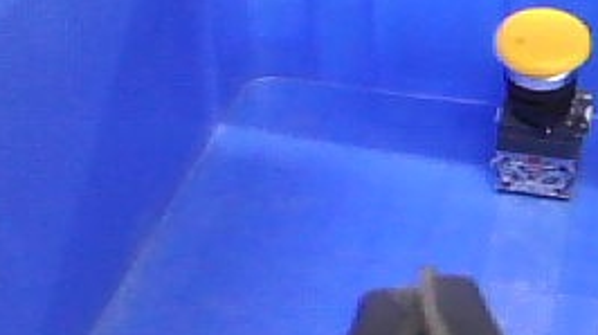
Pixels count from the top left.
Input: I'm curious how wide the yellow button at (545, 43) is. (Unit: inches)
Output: 1.4 in
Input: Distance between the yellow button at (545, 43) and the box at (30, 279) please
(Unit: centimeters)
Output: 20.1 cm
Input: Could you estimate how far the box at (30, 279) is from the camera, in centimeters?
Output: 36.2 cm
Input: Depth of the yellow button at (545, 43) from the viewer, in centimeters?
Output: 42.0 cm
